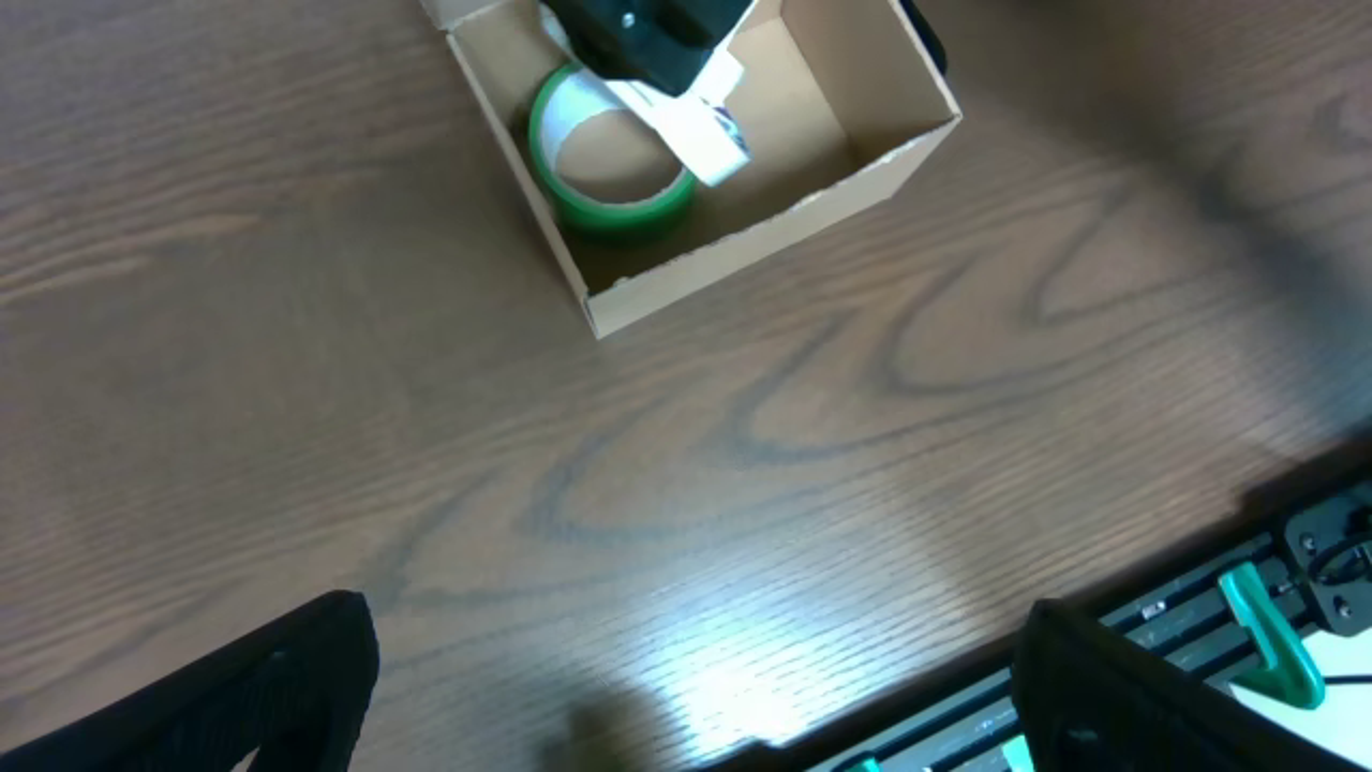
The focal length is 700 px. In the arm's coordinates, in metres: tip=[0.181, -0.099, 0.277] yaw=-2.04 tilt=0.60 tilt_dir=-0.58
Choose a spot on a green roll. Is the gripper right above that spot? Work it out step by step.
Green roll: at (573, 99)
Spot straight below the gripper: (648, 522)
Error right in the image ≈ -0.045 m
Error up in the image ≈ 0.225 m
Image right, in the arm's axes = (cos(yaw), sin(yaw)) = (cos(-2.04), sin(-2.04)) = (-0.452, -0.892)
Image up, in the arm's axes = (-sin(yaw), cos(yaw)) = (0.892, -0.452)
Move = error right × image right + error up × image up = -0.045 × (-0.452, -0.892) + 0.225 × (0.892, -0.452) = (0.221, -0.062) m
New position = tip + move = (0.181, -0.099) + (0.221, -0.062) = (0.402, -0.161) m
Distance to move = √(0.221² + (-0.062)²) = 0.230 m
Lined up (within 0.02 m)? 0.230 ≥ 0.02, so no
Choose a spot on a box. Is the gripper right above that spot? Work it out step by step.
Box: at (845, 110)
Spot straight below the gripper: (648, 522)
Error right in the image ≈ 0.109 m
Error up in the image ≈ 0.235 m
Image right, in the arm's axes = (cos(yaw), sin(yaw)) = (cos(-2.04), sin(-2.04)) = (-0.452, -0.892)
Image up, in the arm's axes = (-sin(yaw), cos(yaw)) = (0.892, -0.452)
Move = error right × image right + error up × image up = 0.109 × (-0.452, -0.892) + 0.235 × (0.892, -0.452) = (0.160, -0.203) m
New position = tip + move = (0.181, -0.099) + (0.160, -0.203) = (0.341, -0.302) m
Distance to move = √(0.160² + (-0.203)²) = 0.258 m
Lined up (within 0.02 m)? 0.258 ≥ 0.02, so no
